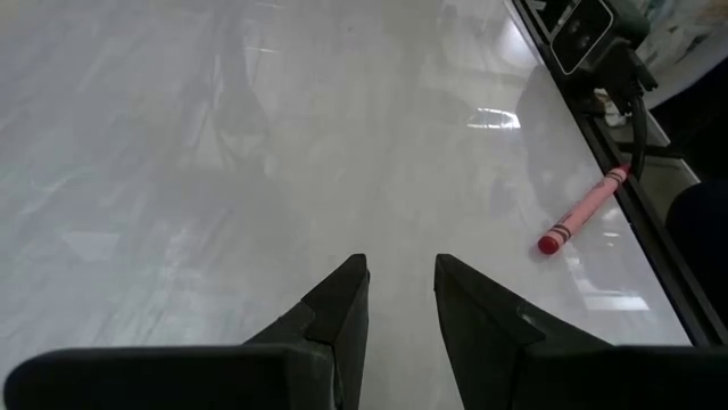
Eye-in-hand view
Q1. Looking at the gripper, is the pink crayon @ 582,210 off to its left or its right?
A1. Right.

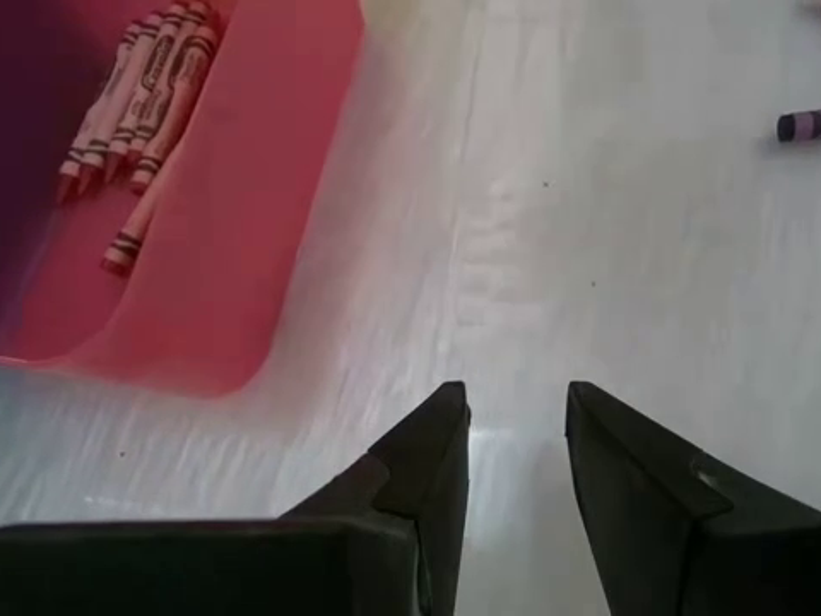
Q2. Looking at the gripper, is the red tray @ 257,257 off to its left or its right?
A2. Left.

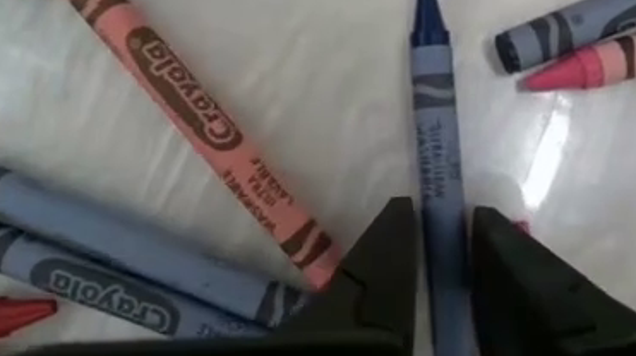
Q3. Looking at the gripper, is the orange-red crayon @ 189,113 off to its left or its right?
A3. Left.

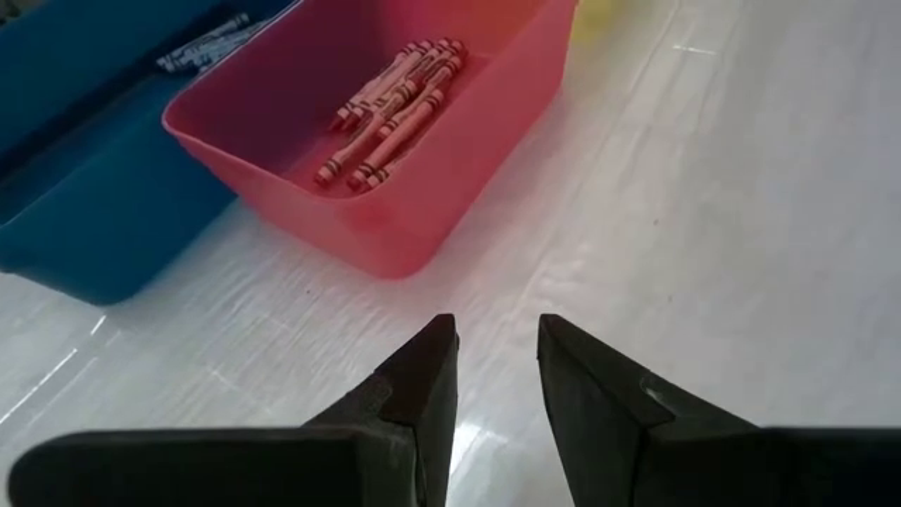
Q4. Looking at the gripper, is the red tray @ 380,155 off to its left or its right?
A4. Left.

